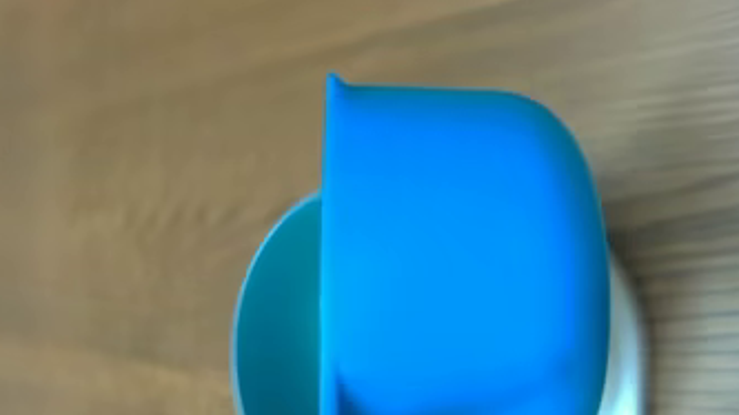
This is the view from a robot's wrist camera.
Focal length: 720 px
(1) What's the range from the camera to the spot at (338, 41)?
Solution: about 43.1 centimetres
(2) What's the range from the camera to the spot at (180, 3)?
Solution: about 52.1 centimetres
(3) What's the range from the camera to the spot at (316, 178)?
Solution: about 44.1 centimetres
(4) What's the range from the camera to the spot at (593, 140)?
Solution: about 33.8 centimetres
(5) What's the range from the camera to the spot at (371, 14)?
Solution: about 41.7 centimetres
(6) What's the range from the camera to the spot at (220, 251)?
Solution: about 49.4 centimetres
